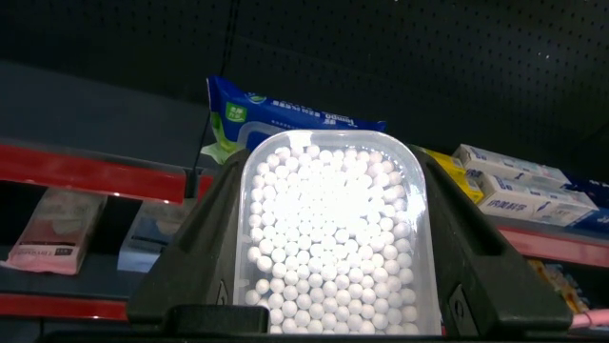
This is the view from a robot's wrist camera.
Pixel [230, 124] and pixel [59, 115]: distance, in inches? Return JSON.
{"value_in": 8.6}
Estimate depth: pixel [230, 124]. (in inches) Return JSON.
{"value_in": 13.1}
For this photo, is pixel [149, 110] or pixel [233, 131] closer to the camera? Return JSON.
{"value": "pixel [233, 131]"}
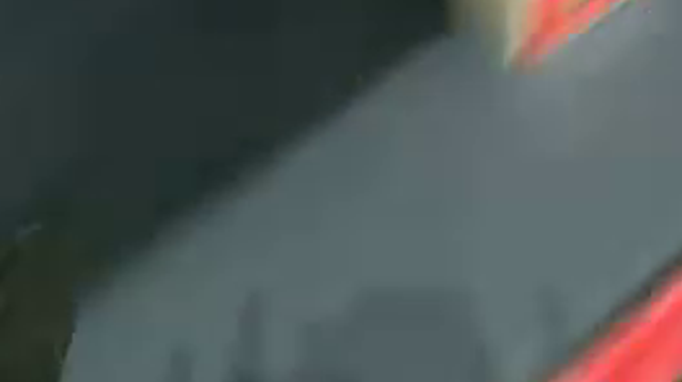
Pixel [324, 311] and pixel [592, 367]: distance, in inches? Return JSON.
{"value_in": 4.0}
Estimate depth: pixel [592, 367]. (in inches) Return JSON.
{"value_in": 11.6}
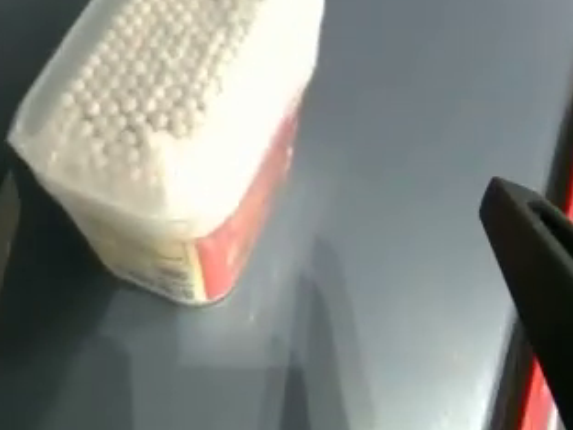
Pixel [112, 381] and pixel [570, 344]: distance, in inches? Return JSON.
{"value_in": 6.0}
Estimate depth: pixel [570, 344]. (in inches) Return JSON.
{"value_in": 4.1}
